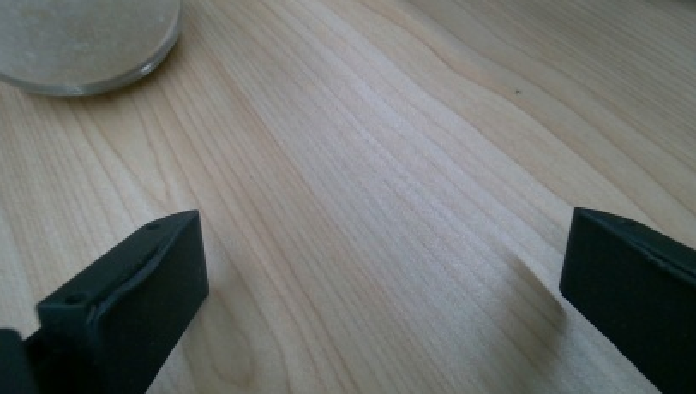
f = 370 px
As for point (552, 379) and point (633, 124), the farther away is point (633, 124).
The distance between the camera and point (167, 290) comes out to 7.6 cm.
The depth of point (249, 302) is 12.8 cm.
In camera coordinates, point (268, 214) has a depth of 14.4 cm.
Looking through the camera, point (300, 131) is about 16.2 cm away.
Point (626, 189) has a depth from the camera of 14.8 cm.
